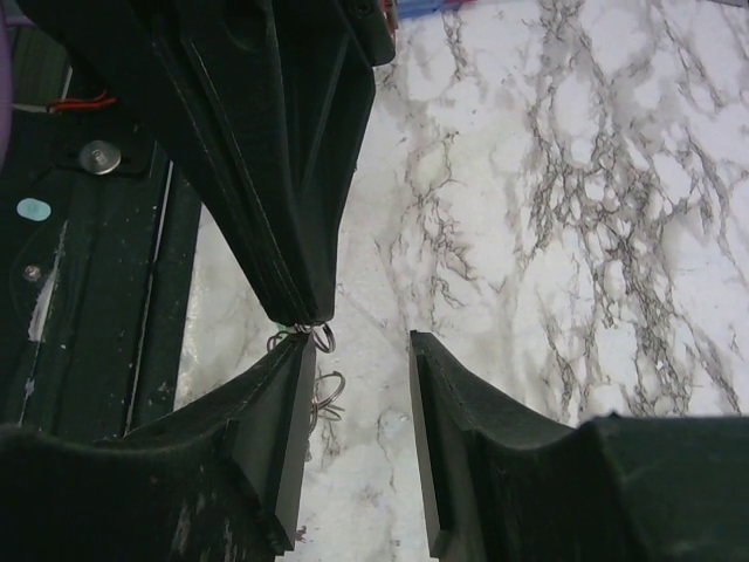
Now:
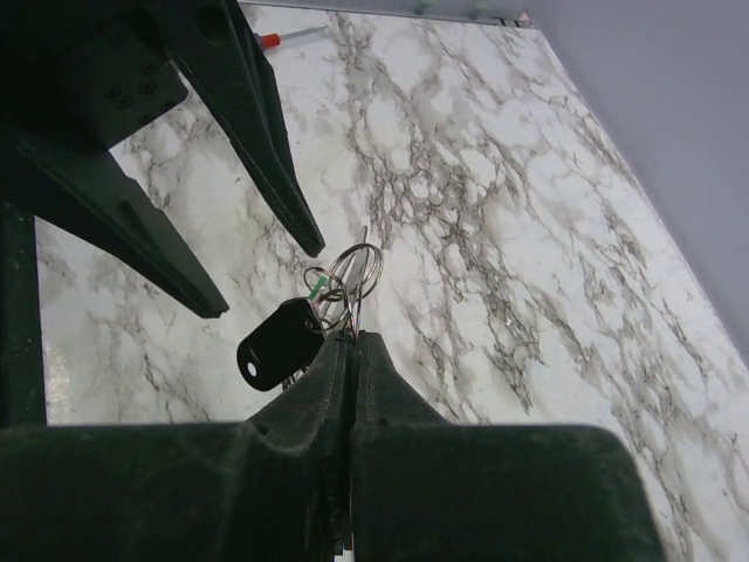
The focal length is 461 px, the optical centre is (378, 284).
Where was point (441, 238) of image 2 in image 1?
[605, 250]
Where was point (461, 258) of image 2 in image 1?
[623, 278]
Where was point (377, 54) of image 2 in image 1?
[584, 25]
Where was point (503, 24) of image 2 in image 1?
out of view
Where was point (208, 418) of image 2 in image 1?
[321, 375]
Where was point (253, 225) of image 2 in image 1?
[408, 191]
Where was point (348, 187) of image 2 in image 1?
[515, 171]
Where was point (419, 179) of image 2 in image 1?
[597, 179]
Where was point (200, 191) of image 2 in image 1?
[364, 144]
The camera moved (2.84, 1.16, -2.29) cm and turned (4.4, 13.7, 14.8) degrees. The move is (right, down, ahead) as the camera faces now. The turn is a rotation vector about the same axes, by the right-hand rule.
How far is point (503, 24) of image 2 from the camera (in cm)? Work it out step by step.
Same point in image 1: out of view, so can't triangulate
Depth ≈ 74.5 cm
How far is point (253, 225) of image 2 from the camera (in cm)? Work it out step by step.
Same point in image 1: (408, 191)
Lens distortion: small
Without the rotation = (408, 191) rotated by (-4.4, -13.7, -14.8) degrees = (278, 235)
Shift in x = 278 - 253 = 25 px
Pixels from centre = 278 - 378 = -100 px
Depth = (focal length · move right - pixels from centre · move ahead) / shift = (461 · 2.84 - (-100) · (-2.29)) / 25 = (1309.24 - 229) / 25 = 1080.24 / 25 = 43.2 cm
